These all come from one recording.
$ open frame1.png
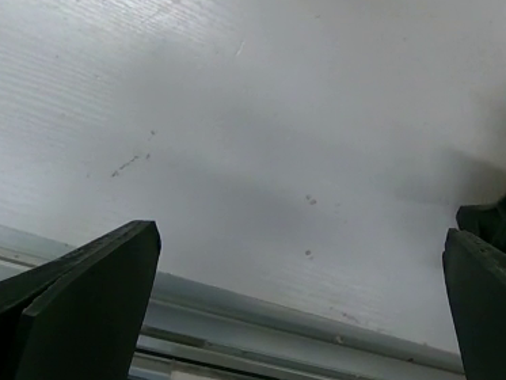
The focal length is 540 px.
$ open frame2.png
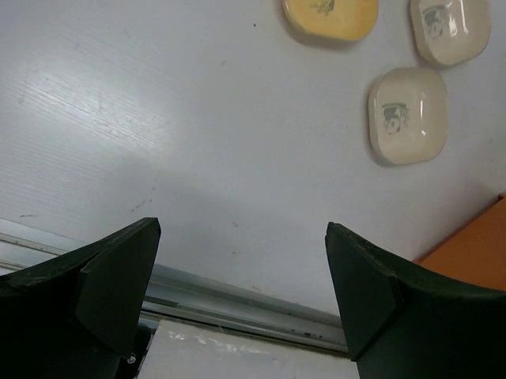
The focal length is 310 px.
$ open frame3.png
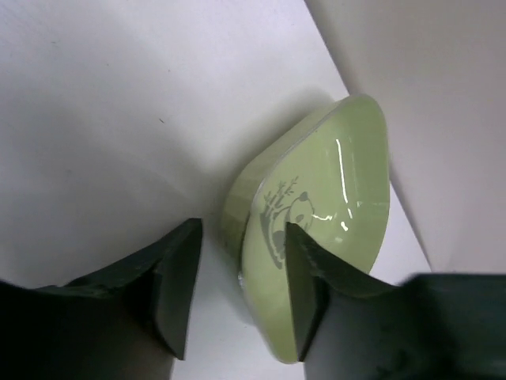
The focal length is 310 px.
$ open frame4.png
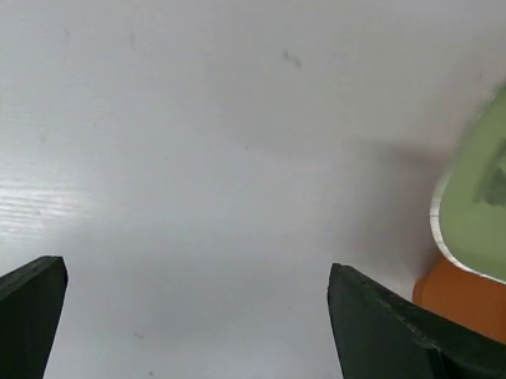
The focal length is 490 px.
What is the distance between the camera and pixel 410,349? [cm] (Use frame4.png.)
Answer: 8.8
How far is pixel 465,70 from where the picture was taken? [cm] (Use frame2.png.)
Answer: 54.1
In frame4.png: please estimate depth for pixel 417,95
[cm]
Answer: 61.2
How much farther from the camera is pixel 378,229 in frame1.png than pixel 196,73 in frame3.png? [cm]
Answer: 26.3
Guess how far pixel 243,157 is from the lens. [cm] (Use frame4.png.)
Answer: 52.4
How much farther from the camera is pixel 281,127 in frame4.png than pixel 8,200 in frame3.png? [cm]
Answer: 44.7
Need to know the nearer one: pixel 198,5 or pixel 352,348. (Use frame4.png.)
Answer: pixel 352,348
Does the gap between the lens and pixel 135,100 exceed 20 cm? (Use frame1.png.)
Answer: yes
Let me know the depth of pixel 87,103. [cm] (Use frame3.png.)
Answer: 10.5
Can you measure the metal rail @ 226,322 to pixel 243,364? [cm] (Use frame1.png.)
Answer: 4.1
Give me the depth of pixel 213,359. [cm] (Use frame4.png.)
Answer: 49.6
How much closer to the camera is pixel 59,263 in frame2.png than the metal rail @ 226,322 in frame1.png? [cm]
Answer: 30.9
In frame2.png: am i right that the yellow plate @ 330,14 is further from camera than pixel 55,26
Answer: yes
